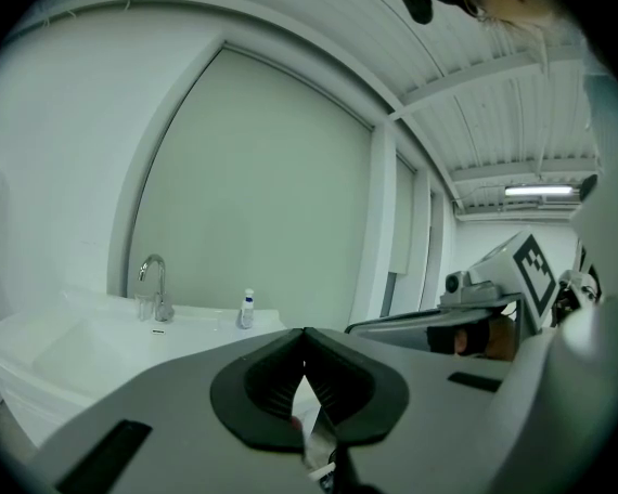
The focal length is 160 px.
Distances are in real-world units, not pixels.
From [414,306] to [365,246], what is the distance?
113.6cm

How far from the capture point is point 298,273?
1005 mm

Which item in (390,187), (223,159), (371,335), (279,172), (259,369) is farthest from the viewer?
(390,187)

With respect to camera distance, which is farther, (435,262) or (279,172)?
(435,262)

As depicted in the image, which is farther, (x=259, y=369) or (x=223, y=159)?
(x=223, y=159)

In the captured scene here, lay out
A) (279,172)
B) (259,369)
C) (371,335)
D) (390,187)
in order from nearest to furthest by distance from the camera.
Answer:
(259,369), (371,335), (279,172), (390,187)

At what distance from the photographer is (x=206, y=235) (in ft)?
2.338

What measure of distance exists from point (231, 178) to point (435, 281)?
2876 millimetres

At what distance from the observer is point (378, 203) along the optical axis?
1304 millimetres

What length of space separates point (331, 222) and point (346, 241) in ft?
0.650

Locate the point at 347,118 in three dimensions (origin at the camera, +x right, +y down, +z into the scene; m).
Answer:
(0.355, -1.166, 1.262)

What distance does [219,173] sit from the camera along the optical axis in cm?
73.5

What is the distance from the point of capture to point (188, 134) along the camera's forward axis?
628 mm

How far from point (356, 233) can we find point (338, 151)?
2.199 feet

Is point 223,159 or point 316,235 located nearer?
point 223,159

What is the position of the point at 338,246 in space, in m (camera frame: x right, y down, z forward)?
(0.218, -0.005, 1.186)

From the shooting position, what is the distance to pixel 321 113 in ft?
3.596

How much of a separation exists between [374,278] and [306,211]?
730mm

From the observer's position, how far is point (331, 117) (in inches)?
45.26

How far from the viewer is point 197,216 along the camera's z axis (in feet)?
2.253

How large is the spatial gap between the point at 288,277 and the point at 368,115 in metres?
1.660

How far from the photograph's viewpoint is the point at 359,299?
126.5 cm

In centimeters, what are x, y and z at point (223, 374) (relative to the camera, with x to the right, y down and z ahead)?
(-3.5, 5.3, 5.2)
